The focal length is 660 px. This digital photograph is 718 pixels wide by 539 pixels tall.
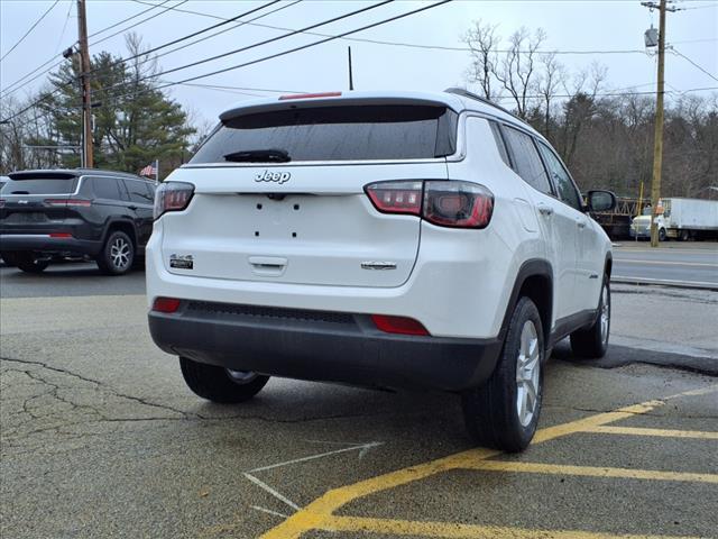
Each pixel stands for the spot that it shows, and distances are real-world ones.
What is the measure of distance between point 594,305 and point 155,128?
47.4m

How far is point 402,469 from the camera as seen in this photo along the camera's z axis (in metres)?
3.31

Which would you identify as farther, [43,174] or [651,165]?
[651,165]

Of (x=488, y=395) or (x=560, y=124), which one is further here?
(x=560, y=124)

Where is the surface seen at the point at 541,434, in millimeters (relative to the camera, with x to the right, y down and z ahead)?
(1073, 967, 3865)

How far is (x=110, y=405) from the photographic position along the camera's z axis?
14.3 ft

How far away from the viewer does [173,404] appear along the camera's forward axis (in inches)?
172

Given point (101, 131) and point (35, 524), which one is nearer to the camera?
point (35, 524)

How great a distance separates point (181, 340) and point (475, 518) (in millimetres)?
1657

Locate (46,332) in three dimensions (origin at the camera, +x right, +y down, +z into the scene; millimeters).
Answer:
(-3221, 654, 6773)

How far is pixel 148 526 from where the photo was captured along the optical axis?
2.73 m

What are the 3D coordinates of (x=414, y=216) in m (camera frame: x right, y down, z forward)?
(0.25, -0.24, 2.90)

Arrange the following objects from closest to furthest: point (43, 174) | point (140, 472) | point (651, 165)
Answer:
1. point (140, 472)
2. point (43, 174)
3. point (651, 165)

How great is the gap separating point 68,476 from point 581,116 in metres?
63.7

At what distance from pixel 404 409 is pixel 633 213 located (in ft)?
149

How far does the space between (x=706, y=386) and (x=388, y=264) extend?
3.42 meters

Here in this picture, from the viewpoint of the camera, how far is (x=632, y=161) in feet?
196

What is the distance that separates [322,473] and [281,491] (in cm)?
28

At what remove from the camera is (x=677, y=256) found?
2136 centimetres

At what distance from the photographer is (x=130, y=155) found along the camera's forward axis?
155 ft

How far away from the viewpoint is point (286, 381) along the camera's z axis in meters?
5.02

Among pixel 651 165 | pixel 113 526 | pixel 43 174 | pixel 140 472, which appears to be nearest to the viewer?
pixel 113 526

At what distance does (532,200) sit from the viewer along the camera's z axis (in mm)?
3689
